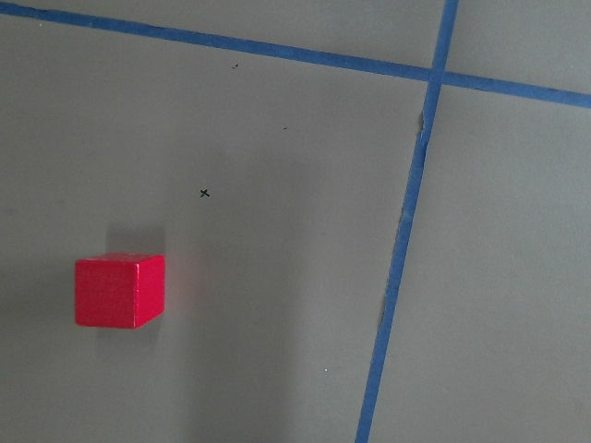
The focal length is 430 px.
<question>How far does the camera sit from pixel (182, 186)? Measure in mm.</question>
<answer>356</answer>
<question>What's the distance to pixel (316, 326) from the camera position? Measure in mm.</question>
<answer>351</answer>
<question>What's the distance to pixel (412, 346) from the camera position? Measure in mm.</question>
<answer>345</answer>
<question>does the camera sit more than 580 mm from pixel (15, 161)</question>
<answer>No.</answer>
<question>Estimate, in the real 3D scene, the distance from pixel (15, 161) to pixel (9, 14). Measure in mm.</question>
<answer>126</answer>
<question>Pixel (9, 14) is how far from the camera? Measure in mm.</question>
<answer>364</answer>
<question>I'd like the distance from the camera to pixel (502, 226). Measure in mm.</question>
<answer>336</answer>
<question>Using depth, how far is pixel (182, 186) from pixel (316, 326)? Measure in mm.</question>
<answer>160</answer>
